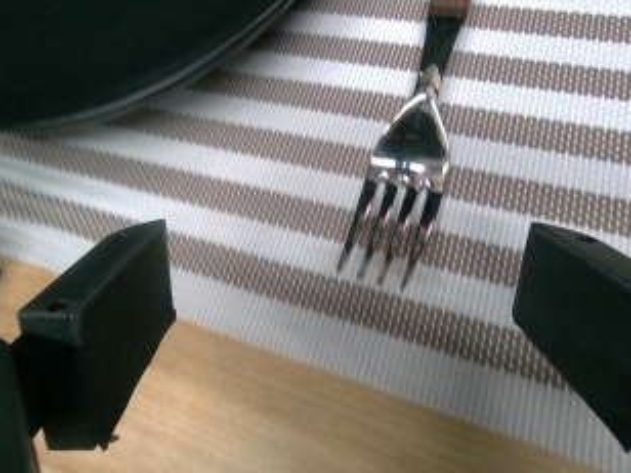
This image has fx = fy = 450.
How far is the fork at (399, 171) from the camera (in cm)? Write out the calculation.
Actual span ≈ 2.4 cm
Endpoints: (368, 162), (445, 185)
Apparent span = √((445 - 368)² + (185 - 162)²) = 80 px
Distance from the camera = focal length · actual span / apparent span = 450 · 2.4 / 80 = 13.5 cm
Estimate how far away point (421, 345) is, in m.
0.12
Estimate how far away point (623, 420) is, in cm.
6.9
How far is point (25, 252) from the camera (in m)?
0.16
